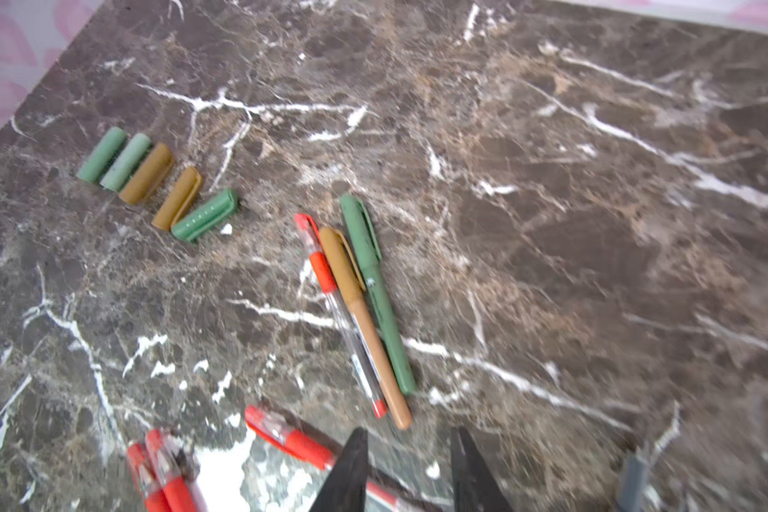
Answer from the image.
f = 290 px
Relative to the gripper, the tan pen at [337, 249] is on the left.
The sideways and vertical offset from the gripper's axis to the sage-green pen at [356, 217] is 4.2 cm to the left and 1.7 cm up.
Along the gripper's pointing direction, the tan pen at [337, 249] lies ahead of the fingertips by 12.6 cm.
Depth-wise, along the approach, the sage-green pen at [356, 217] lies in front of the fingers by 14.0 cm.
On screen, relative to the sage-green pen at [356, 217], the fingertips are lower.
